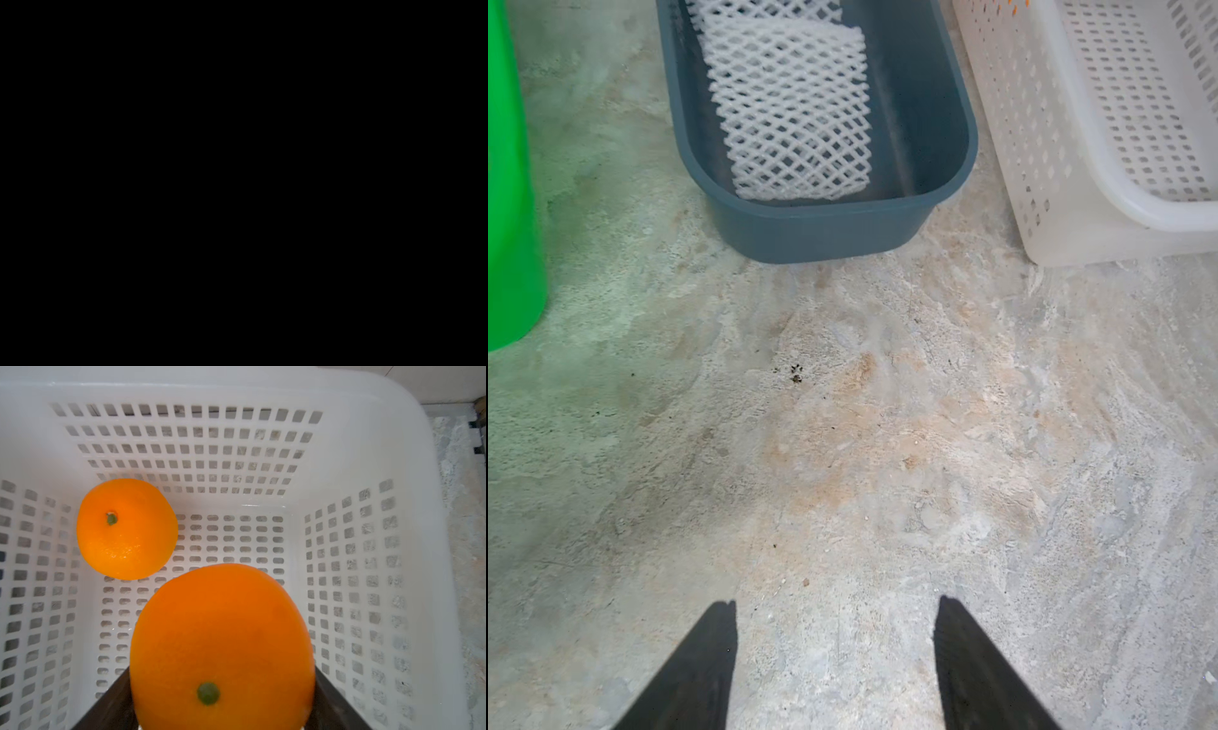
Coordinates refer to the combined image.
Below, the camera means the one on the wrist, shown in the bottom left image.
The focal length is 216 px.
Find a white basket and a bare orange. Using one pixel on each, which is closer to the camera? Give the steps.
White basket: at (186, 382), depth: about 12.1 cm
Bare orange: at (220, 628), depth: about 6.9 cm
Compare the depths: 6.9 < 12.1
Answer: bare orange
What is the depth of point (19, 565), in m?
0.144
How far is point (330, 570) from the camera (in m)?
0.163
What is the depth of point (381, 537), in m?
0.125
